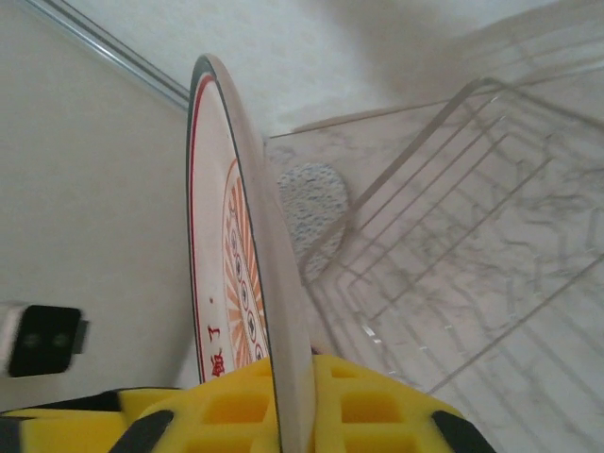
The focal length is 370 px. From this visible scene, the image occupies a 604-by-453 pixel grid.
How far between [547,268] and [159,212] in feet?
2.240

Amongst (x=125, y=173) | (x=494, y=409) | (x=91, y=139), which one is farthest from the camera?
(x=125, y=173)

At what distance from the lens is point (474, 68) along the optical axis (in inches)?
18.64

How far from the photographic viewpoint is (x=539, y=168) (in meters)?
0.420

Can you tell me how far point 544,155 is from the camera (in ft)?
1.387

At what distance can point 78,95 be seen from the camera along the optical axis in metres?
0.664

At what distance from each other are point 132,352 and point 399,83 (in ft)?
2.295

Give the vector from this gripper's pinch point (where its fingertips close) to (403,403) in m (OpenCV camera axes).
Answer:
(0.018, -0.005, -0.027)

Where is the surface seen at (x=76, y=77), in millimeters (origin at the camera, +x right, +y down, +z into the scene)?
(-404, -273, 661)

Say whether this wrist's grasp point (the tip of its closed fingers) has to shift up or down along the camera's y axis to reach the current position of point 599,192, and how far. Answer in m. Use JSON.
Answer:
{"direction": "up", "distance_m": 0.073}

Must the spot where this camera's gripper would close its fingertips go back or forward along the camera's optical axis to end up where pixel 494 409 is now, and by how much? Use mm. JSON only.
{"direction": "forward", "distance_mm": 268}

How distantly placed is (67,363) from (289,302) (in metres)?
0.242

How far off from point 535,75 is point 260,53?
38.4 cm

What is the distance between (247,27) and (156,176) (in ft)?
1.225

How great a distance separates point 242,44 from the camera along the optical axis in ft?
1.871

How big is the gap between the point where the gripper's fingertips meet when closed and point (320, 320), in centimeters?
46.8

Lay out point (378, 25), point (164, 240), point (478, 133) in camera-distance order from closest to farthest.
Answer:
point (378, 25), point (478, 133), point (164, 240)

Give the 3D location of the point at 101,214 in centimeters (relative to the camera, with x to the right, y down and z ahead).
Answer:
(-37.8, -2.8, 69.6)

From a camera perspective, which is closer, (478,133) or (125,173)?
(478,133)

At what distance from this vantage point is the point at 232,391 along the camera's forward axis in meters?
0.071

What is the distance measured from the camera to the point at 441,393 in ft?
1.312

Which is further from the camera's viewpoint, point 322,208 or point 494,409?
point 322,208

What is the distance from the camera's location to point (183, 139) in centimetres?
80.9

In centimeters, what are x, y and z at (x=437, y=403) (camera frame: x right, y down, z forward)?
(2.5, 3.2, 6.7)

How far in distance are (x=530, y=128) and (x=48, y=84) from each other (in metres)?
0.746

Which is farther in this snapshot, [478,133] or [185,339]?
[185,339]

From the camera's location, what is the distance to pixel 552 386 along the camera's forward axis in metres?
0.338
